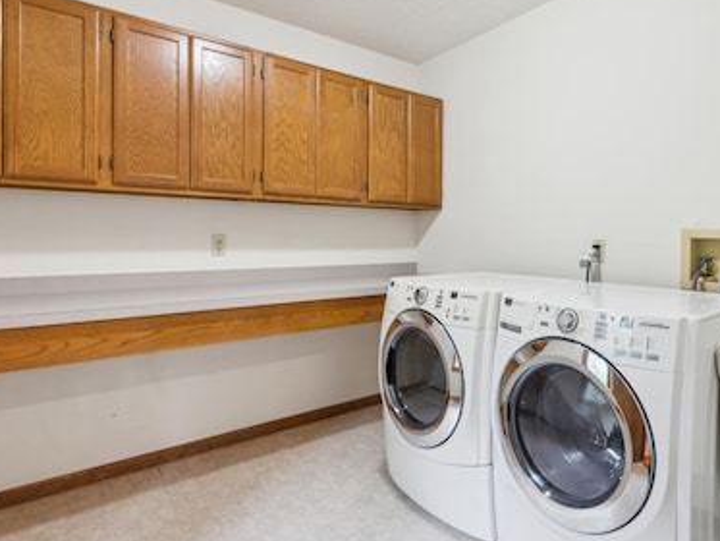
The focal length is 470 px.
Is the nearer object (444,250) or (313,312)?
(313,312)

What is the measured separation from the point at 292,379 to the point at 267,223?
0.97m

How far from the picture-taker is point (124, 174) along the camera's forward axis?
92.5 inches

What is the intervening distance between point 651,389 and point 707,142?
122 centimetres

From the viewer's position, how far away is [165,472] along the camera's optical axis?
8.67 ft

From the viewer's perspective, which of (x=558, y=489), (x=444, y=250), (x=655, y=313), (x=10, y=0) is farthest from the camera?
(x=444, y=250)

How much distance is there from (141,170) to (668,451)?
2.36 m

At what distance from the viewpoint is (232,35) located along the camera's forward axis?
284cm

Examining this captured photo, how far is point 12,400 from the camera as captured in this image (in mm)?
2449

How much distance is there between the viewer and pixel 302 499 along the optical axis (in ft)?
7.35

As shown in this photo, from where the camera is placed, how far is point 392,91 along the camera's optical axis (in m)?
3.03

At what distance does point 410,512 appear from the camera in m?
2.05

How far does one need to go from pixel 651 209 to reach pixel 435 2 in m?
1.61

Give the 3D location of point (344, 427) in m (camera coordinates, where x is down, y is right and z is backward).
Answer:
(0.97, -0.05, -3.01)

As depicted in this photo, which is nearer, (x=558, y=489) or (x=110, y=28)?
(x=558, y=489)

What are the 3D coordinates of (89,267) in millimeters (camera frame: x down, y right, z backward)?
(-19, -1226, -2558)

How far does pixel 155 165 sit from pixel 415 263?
1.86 meters

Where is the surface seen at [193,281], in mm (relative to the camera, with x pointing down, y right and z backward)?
(53, -837, -2778)

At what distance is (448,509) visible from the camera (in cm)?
188

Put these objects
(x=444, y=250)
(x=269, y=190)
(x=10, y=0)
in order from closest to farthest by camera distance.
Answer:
1. (x=10, y=0)
2. (x=269, y=190)
3. (x=444, y=250)

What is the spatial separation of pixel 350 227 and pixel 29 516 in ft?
6.88

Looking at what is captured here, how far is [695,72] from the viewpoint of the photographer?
67.9 inches
